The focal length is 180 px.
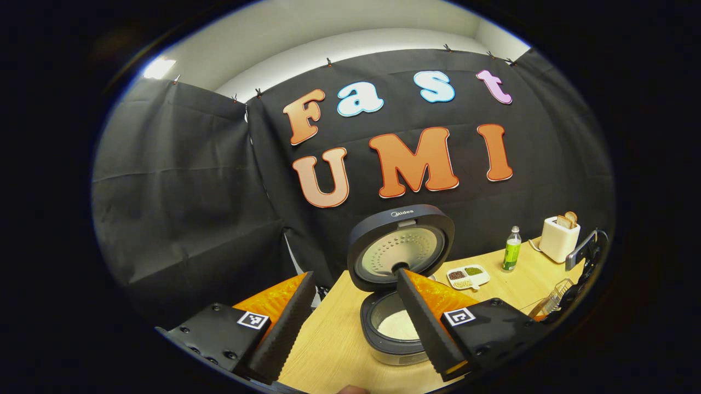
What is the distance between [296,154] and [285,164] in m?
0.12

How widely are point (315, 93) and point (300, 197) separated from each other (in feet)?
2.29

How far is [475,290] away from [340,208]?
0.73 m

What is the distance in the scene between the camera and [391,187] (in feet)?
2.48

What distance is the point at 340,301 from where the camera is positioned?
1.892ft

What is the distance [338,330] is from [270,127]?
124.0 centimetres

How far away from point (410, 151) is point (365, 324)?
0.71 meters

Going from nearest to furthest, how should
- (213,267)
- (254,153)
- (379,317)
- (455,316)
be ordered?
(455,316) → (379,317) → (213,267) → (254,153)

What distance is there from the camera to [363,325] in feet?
0.87

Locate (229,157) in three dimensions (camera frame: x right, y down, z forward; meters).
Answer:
(-0.664, -0.264, 0.756)

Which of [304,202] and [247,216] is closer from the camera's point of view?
[247,216]

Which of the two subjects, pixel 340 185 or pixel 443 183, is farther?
pixel 340 185

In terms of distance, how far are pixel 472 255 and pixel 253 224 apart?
3.675 ft

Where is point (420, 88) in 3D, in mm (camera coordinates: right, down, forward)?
(331, -612, 633)

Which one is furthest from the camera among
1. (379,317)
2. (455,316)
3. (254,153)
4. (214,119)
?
(254,153)

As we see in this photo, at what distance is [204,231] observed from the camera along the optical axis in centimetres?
51.5

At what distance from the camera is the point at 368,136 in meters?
0.76

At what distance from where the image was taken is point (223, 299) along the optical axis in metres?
0.46

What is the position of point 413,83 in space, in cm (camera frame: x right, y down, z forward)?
(30.4, -64.6, 63.8)

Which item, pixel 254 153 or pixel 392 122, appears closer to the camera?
pixel 392 122

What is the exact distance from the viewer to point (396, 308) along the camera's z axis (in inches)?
13.49

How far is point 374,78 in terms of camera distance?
2.296 ft

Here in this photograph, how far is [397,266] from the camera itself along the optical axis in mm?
360
